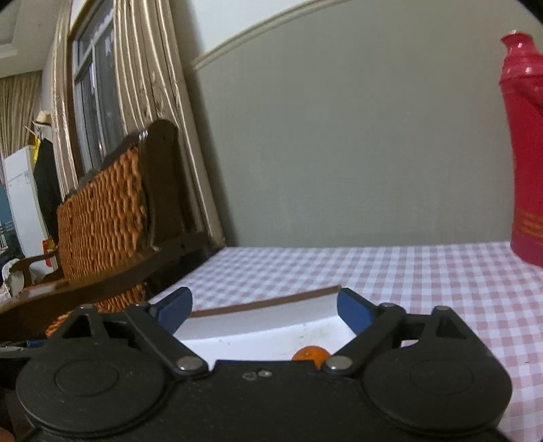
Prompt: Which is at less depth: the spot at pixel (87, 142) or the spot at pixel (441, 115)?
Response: spot at pixel (441, 115)

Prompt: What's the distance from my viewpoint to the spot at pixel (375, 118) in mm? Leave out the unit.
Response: 423

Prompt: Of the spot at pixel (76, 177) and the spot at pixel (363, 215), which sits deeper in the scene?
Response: spot at pixel (76, 177)

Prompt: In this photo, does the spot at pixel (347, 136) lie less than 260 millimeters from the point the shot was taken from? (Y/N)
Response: N

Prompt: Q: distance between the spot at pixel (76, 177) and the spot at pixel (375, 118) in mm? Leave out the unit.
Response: 1901

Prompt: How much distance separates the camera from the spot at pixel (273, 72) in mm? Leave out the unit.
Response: 503

